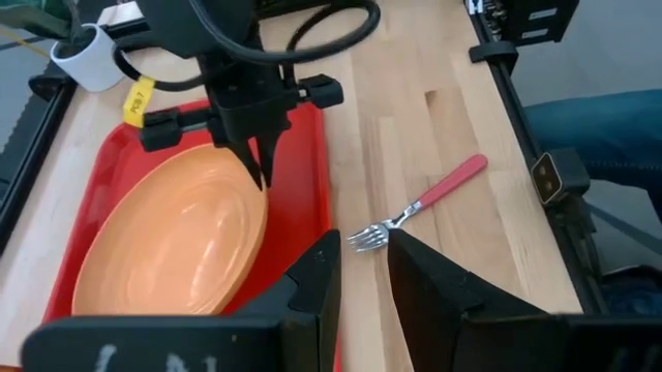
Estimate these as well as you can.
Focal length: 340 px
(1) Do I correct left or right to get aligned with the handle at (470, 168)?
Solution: right
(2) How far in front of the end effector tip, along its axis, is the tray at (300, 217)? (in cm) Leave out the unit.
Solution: 27.6
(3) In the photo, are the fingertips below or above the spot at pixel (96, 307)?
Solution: Above.
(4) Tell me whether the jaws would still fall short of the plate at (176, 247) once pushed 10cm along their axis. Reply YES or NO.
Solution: YES.
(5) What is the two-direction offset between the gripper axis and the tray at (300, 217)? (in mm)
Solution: 52 to the left; 116 down
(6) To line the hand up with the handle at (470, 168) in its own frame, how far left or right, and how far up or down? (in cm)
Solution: 14.5 to the right; 5.4 down
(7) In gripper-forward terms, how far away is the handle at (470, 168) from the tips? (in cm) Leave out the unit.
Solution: 27.4
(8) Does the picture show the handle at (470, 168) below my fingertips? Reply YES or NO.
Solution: NO.
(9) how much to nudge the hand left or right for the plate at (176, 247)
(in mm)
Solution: 205 to the left
